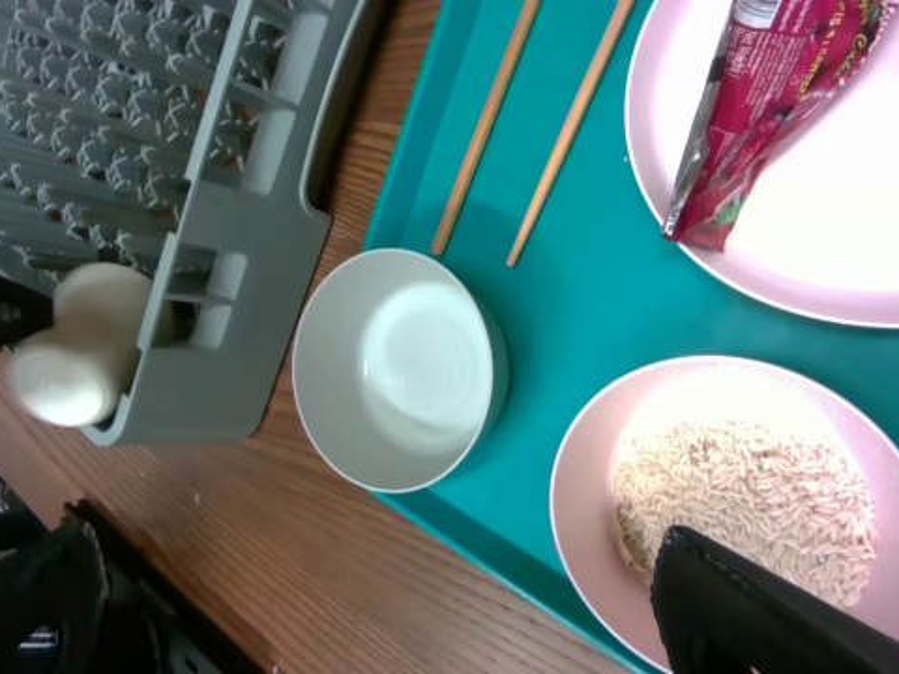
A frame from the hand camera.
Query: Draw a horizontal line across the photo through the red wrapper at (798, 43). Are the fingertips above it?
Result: No.
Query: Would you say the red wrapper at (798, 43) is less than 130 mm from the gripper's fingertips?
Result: No.
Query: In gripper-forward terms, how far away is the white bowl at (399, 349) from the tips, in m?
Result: 0.237 m.
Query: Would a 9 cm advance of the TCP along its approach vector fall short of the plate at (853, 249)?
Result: Yes.
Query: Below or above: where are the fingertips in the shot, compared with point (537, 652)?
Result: Above.
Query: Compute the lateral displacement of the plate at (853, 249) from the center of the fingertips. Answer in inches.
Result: Right 7.0 in.
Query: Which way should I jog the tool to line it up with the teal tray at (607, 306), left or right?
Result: Right.
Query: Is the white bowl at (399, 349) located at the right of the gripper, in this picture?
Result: Yes.
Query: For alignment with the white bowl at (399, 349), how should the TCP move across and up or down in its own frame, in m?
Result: Right 0.012 m; down 0.079 m.
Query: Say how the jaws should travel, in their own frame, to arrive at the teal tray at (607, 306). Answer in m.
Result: Right 0.107 m; down 0.034 m; forward 0.192 m.
